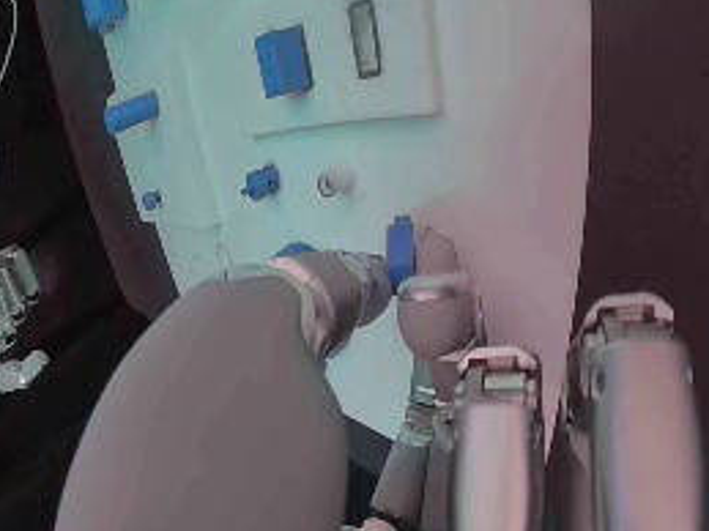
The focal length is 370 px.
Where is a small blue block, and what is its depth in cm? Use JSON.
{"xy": [283, 56], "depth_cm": 13.3}
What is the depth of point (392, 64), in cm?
12.3
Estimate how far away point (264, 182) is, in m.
0.20
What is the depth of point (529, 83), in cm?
10.2
